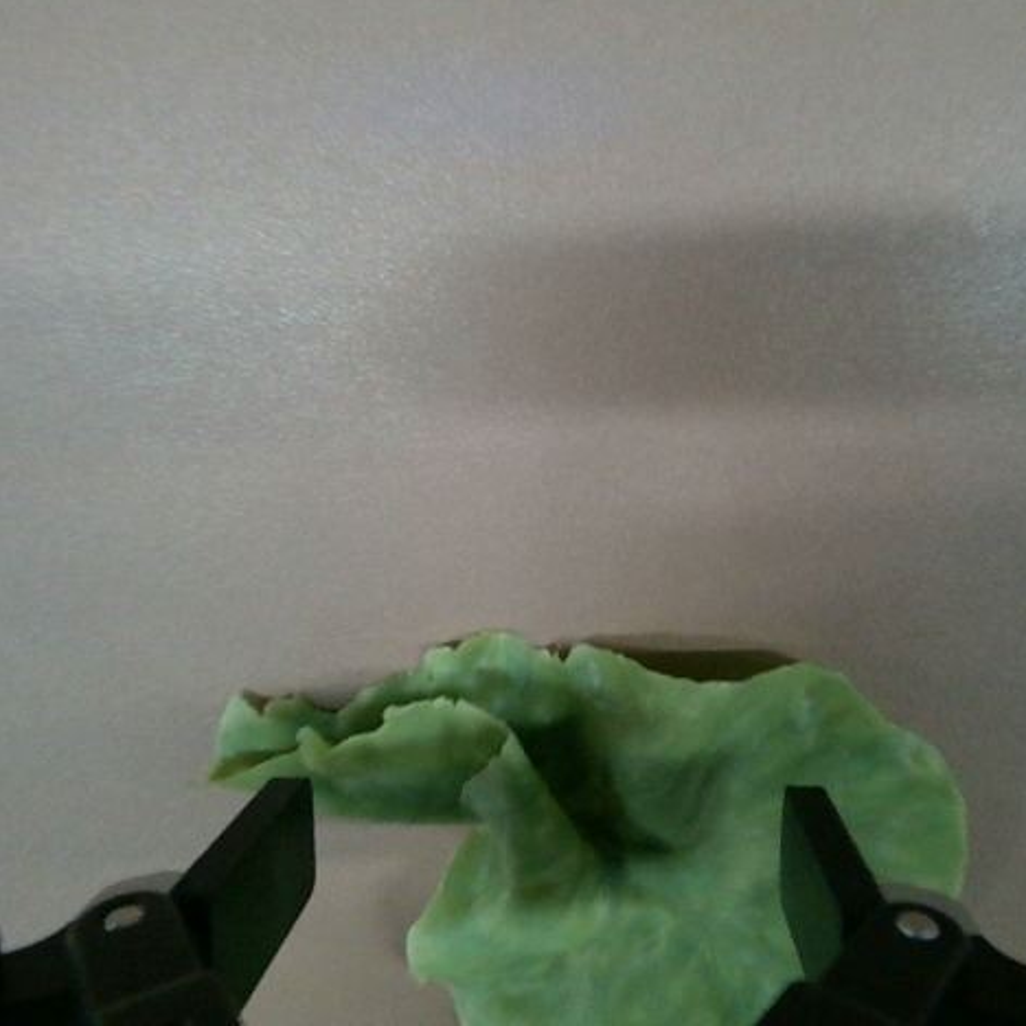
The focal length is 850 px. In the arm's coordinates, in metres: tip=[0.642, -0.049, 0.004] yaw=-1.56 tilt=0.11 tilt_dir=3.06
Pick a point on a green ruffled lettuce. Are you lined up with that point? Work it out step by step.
Green ruffled lettuce: pixel (610, 888)
Spot straight below the gripper: (547, 830)
Offset right in the image ≈ 0.013 m
Offset up in the image ≈ -0.010 m
Image right, in the arm's axes = (cos(yaw), sin(yaw)) = (cos(-1.56), sin(-1.56)) = (0.011, -1.000)
Image up, in the arm's axes = (-sin(yaw), cos(yaw)) = (1.000, 0.011)
Move = offset right · image right + offset up · image up = 0.013 · (0.011, -1.000) + (-0.010) · (1.000, 0.011) = (-0.010, -0.013) m
Goal = tip + move = (0.642, -0.049) + (-0.010, -0.013) = (0.632, -0.062) m
Distance to move = √((-0.010)² + (-0.013)²) = 0.016 m
Lined up (within 0.02 m)? 0.016 < 0.02, so yes
